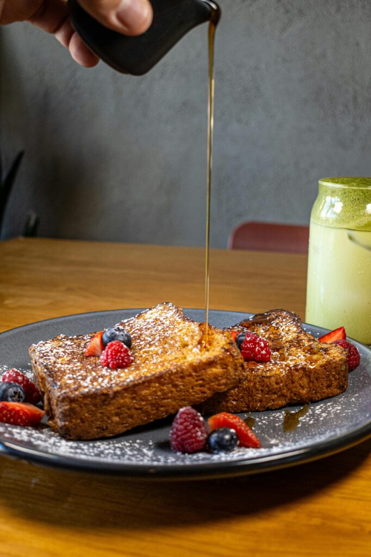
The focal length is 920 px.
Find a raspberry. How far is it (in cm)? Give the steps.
Location: (188, 431)
Edge pixels: (187, 452), (189, 406)
Size in the image = √((189 − 187)² + (452 − 406)²) = 46 px
Real size ≈ 2.3 cm
Distance from the camera = focal length × real size / size in the image = 920 × 2.3 / 46 = 46.0 cm
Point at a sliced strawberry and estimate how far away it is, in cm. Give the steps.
Location: (236, 426)
Edge pixels: (213, 415), (260, 444)
Size in the image = √((260 − 213)² + (444 − 415)²) = 55 px
Real size ≈ 2.8 cm
Distance from the camera = focal length × real size / size in the image = 920 × 2.8 / 55 = 46.8 cm
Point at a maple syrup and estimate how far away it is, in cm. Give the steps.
Location: (209, 166)
Edge pixels: (205, 340), (211, 22)
Size in the image = √((211 − 205)² + (340 − 22)²) = 318 px
Real size ≈ 18.0 cm
Distance from the camera = focal length × real size / size in the image = 920 × 18.0 / 318 = 52.1 cm
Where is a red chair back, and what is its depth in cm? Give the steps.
Location: (270, 237)
Edge pixels: (229, 236), (308, 238)
Size in the image = √((308 − 229)² + (238 − 236)²) = 79 px
Real size ≈ 9.9 cm
Distance from the camera = focal length × real size / size in the image = 920 × 9.9 / 79 = 115.3 cm
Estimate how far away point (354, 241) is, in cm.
63.1
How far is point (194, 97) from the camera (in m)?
1.571
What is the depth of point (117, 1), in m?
0.480
